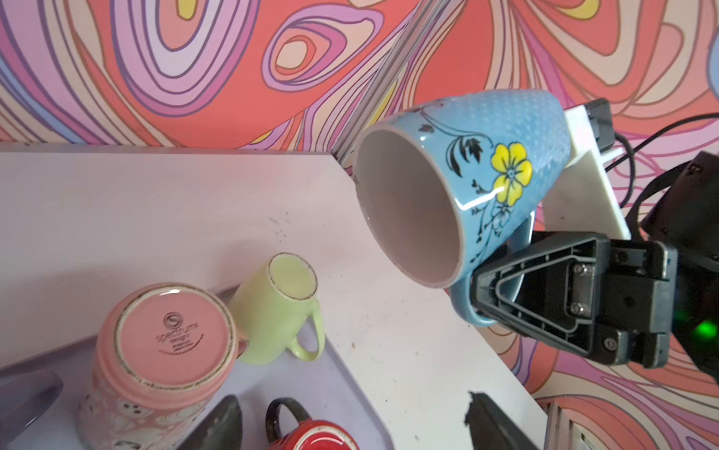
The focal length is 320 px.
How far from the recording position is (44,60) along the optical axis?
0.356 meters

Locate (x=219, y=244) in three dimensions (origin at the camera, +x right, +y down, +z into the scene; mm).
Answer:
(-192, 25, 437)

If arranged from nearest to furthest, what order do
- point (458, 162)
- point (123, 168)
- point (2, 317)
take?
point (458, 162) → point (2, 317) → point (123, 168)

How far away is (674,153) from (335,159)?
0.674 metres

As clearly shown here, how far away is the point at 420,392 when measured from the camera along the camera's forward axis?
18.63 inches

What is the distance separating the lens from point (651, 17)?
514mm

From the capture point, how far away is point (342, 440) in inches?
10.52

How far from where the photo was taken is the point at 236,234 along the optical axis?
1.532ft

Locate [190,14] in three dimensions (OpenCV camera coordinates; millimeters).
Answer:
(-223, -259, 425)

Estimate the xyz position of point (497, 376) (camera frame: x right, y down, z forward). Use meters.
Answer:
(0.262, 0.268, 0.608)

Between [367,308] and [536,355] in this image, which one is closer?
[367,308]

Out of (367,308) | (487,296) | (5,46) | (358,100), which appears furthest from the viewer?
(358,100)

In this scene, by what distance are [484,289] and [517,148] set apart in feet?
0.233

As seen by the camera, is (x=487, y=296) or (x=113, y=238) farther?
(x=113, y=238)

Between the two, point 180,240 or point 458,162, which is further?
point 180,240

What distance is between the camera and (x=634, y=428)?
0.605m

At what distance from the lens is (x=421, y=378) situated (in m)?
0.492

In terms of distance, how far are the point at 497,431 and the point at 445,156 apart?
0.087 metres

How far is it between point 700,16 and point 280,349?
28.79 inches

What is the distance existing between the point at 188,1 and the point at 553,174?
0.471m

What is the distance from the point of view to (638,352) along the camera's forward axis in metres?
0.178

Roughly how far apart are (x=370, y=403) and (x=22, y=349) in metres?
0.338

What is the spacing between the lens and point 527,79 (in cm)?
62.0
